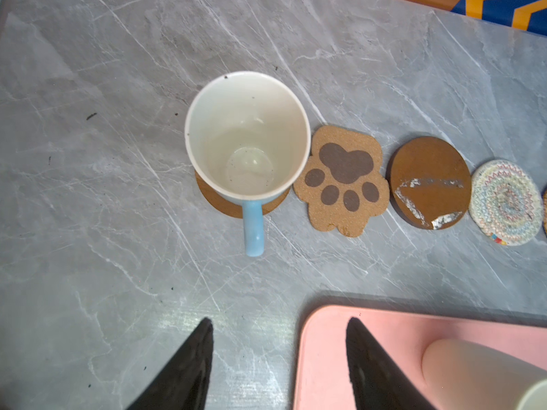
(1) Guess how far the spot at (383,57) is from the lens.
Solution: Approximately 30 centimetres.
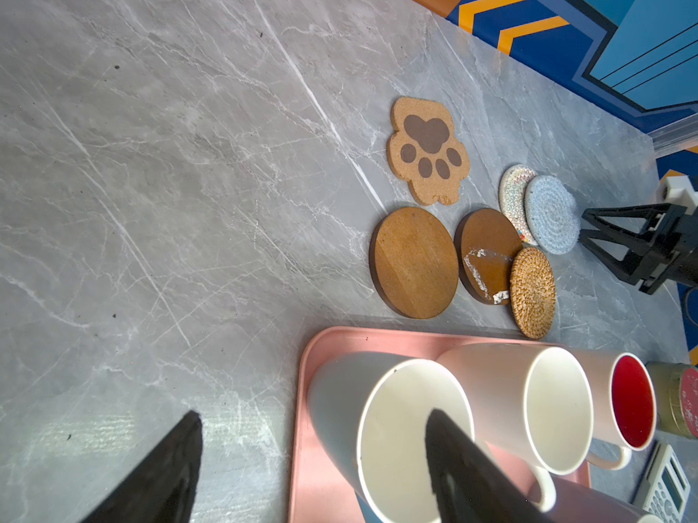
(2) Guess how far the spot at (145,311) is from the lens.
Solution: Approximately 20 centimetres.
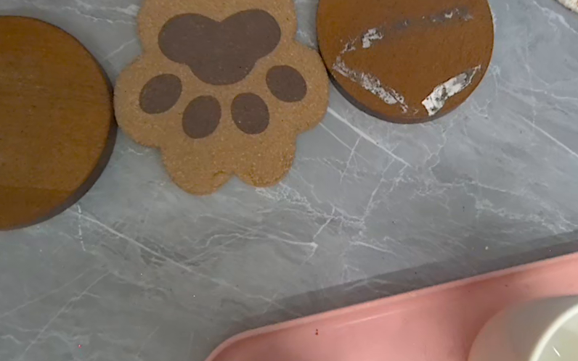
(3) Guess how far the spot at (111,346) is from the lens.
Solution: Approximately 27 centimetres.
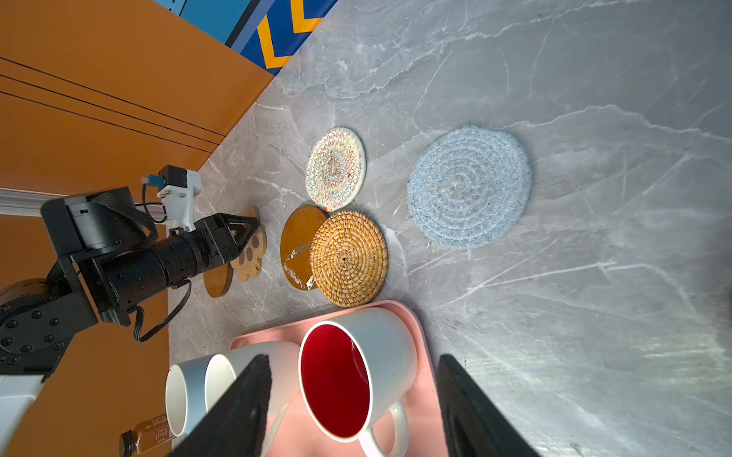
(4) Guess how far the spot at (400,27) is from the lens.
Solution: Approximately 30 centimetres.
